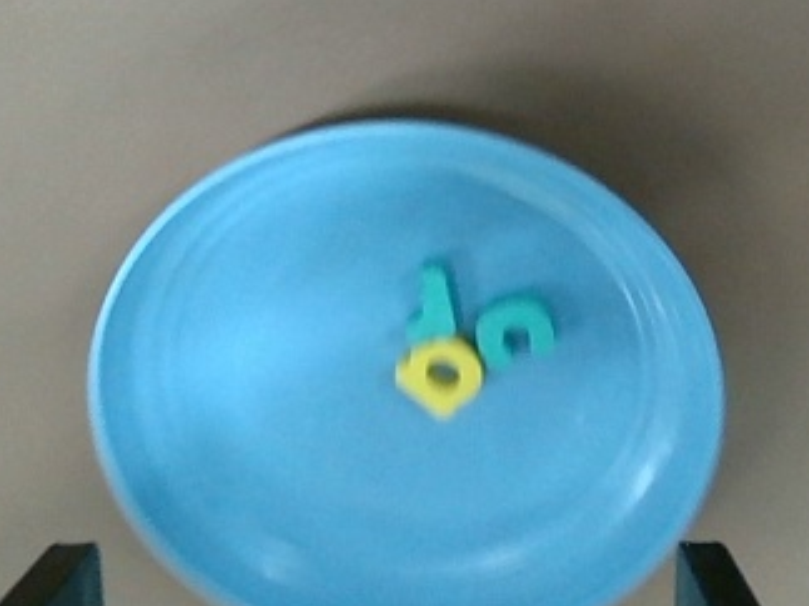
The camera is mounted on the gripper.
(1) Give me the fingertip distance to the blue plate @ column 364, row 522. Use a full sentence.
Solution: The Euclidean distance from the gripper fingertips to the blue plate is 18.4 cm.
